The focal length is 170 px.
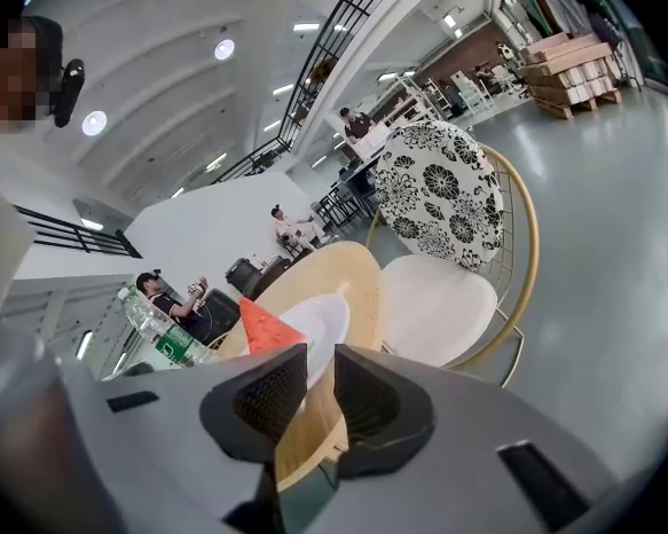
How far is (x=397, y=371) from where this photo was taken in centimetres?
7.1

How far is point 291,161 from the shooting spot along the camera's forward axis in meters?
5.181

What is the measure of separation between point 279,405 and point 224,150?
6.868 m

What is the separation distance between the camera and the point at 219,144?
4.186 metres

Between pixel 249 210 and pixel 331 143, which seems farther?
pixel 331 143

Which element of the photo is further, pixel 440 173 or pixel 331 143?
pixel 331 143

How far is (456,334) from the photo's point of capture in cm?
29.3

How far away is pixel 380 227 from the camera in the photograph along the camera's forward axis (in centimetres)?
217.5

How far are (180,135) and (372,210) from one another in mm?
5572

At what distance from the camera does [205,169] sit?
427.9cm

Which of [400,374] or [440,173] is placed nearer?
[400,374]

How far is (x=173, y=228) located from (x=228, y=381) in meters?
4.385

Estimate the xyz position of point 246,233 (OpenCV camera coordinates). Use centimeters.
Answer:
(-182.8, -71.1, 334.6)

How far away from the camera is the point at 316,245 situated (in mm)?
3533

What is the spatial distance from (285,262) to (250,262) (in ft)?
6.220

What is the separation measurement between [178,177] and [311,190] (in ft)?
14.071

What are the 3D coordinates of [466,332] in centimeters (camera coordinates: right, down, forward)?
(25.1, 12.4, 27.6)

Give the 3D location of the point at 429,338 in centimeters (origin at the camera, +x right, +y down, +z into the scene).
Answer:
(20.5, 15.3, 33.6)

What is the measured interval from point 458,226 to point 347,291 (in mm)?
333

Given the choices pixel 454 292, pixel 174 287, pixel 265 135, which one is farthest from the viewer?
pixel 265 135

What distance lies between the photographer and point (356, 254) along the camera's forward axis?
0.303 metres

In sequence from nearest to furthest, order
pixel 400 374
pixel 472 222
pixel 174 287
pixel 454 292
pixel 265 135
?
pixel 400 374 → pixel 472 222 → pixel 454 292 → pixel 174 287 → pixel 265 135

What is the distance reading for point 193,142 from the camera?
347.0 centimetres
